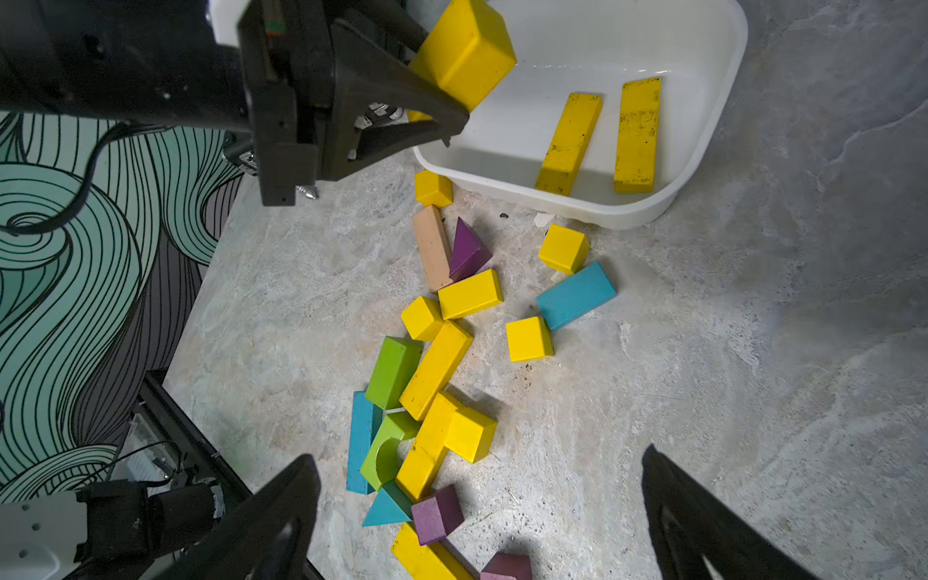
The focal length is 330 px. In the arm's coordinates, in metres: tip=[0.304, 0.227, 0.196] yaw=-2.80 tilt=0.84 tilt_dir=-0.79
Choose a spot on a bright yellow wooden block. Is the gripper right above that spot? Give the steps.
Bright yellow wooden block: at (465, 50)
Where the gripper would land: (574, 417)
Gap right in the picture ≈ -0.013 m
Gap up in the picture ≈ 0.167 m
Picture right, in the arm's axes = (cos(yaw), sin(yaw)) = (cos(-2.80), sin(-2.80)) = (-0.942, -0.335)
Picture up, in the arm's axes = (-sin(yaw), cos(yaw)) = (0.335, -0.942)
Move = gap right × picture right + gap up × picture up = -0.013 × (-0.942, -0.335) + 0.167 × (0.335, -0.942) = (0.068, -0.153) m
Target = tip + move = (0.304, 0.227) + (0.068, -0.153) = (0.372, 0.074) m
Length of the move = √(0.068² + (-0.153)²) = 0.167 m
Lined up (within 0.02 m)? 0.167 ≥ 0.02, so no
